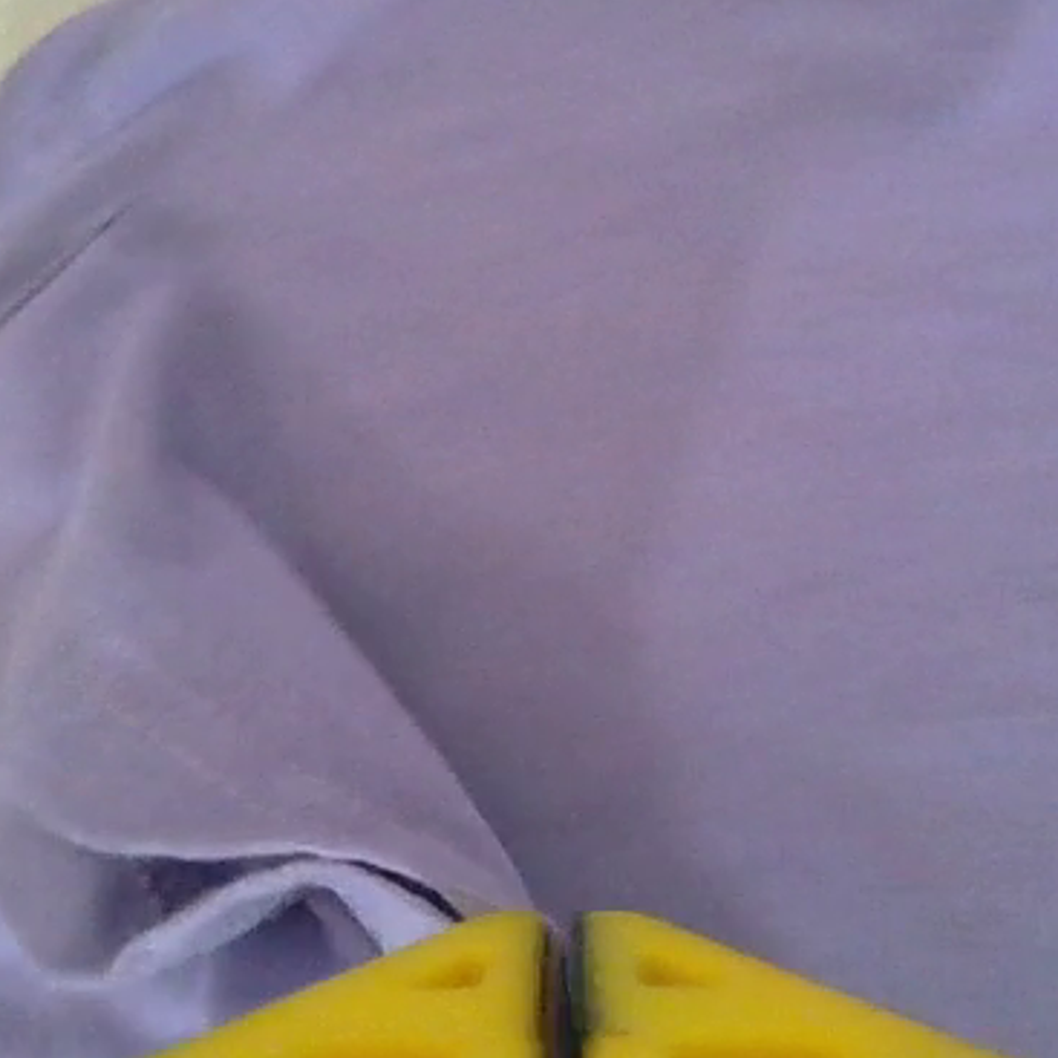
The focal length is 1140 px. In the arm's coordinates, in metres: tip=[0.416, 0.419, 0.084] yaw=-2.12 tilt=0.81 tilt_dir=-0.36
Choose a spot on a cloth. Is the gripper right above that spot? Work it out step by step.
Cloth: at (753, 399)
Spot straight below the gripper: (656, 956)
Error right in the picture: about 0.019 m
Error up in the picture: about 0.081 m
Picture right, in the arm's axes = (cos(yaw), sin(yaw)) = (cos(-2.12), sin(-2.12)) = (-0.522, -0.853)
Picture up, in the arm's axes = (-sin(yaw), cos(yaw)) = (0.853, -0.522)
Move = error right * picture right + error up * picture up = 0.019 * (-0.522, -0.853) + 0.081 * (0.853, -0.522) = (0.059, -0.058) m
Goal = tip + move = (0.416, 0.419) + (0.059, -0.058) = (0.475, 0.361) m
Length of the move = sqrt(0.059^2 + (-0.058)^2) = 0.083 m
Lined up (within 0.02 m)? 0.083 >= 0.02, so no
